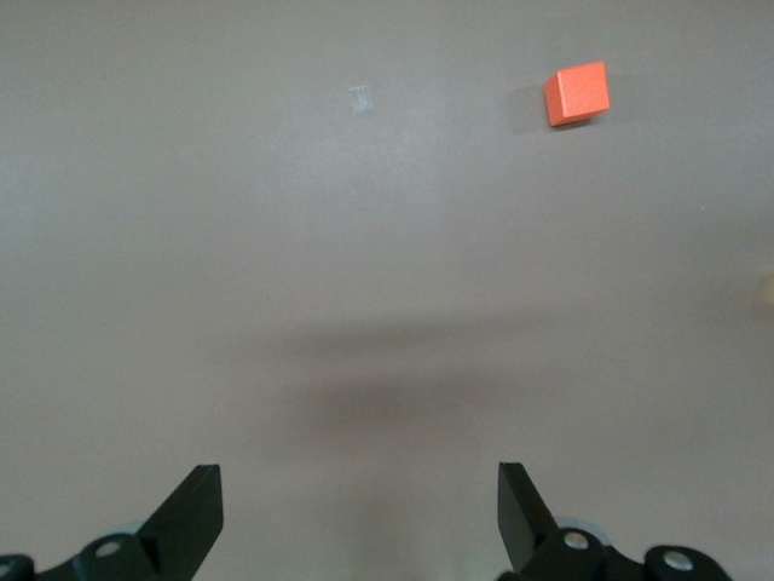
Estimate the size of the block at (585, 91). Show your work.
Actual size ≈ 6.3 cm
Edges: (546, 99), (607, 87)
Size in pixels = sqrt((607 - 546)^2 + (99 - 87)^2) = 62 px
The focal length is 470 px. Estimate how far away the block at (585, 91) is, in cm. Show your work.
Distance = focal length * actual size / size in pixels = 470 * 6.3 / 62 = 47.8 cm
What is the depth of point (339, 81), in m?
0.53
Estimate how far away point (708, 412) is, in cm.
59.2
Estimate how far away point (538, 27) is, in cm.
52.0
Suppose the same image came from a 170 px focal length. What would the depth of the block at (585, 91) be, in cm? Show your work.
Distance = focal length * actual size / size in pixels = 170 * 6.3 / 62 = 17.3 cm
